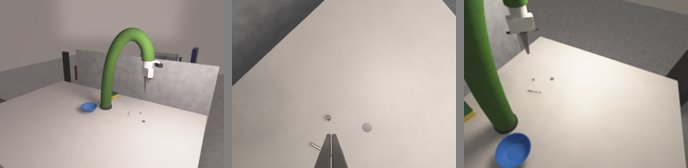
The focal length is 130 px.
- deeper of the surface at (260, 39) and the surface at (429, 151): surface at (260, 39)
- depth to the coin at (367, 127) (m): 0.336
- the surface at (323, 58) depth value (m): 0.315
- camera range to the nut at (327, 119) (m): 0.321
- measured distance the coin at (367, 127) to the nut at (327, 119) (m): 0.099
- range the surface at (356, 102) to the surface at (263, 156) (m): 0.267
- the surface at (429, 151) → the surface at (283, 167) length (m): 0.367
